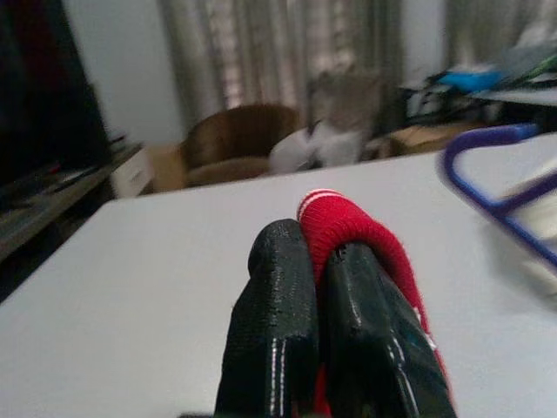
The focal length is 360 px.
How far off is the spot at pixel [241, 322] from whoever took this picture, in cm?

Looks like 6.4 cm.

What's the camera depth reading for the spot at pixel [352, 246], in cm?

It's about 7.6 cm away.

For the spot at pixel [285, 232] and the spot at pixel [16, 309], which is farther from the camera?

The spot at pixel [16, 309] sits farther back.

